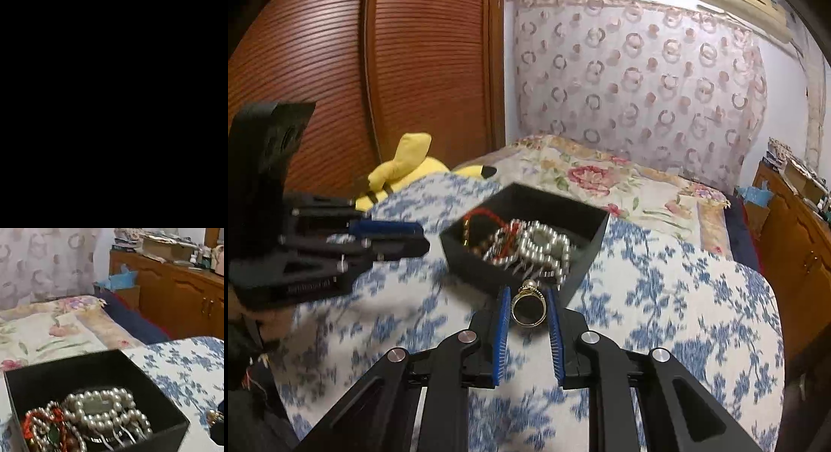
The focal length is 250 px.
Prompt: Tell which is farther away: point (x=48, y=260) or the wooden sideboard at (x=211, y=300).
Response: point (x=48, y=260)

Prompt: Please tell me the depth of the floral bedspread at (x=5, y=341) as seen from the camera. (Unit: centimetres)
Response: 101.8 cm

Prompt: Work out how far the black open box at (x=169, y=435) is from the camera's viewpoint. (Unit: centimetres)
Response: 18.2 cm

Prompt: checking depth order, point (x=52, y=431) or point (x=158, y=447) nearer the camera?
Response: point (x=158, y=447)

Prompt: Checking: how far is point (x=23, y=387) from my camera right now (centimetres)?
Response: 24.3 cm

